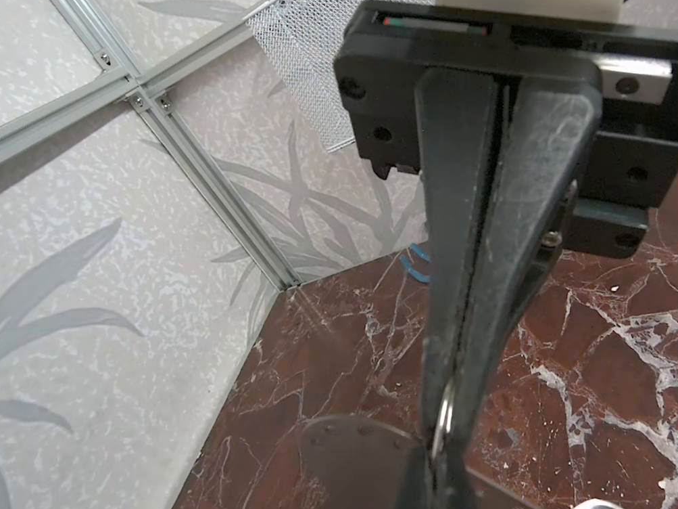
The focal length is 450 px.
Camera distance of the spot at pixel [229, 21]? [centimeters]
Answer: 64.3 centimeters from the camera.
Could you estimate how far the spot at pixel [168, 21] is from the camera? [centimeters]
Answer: Depth: 68.8 centimeters.
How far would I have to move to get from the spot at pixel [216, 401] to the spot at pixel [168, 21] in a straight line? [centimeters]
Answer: Roughly 50.3 centimeters.
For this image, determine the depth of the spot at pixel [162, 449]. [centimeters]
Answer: Roughly 65.1 centimeters from the viewpoint.
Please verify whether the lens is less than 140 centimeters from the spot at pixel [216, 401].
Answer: Yes.
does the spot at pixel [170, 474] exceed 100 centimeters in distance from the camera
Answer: No.
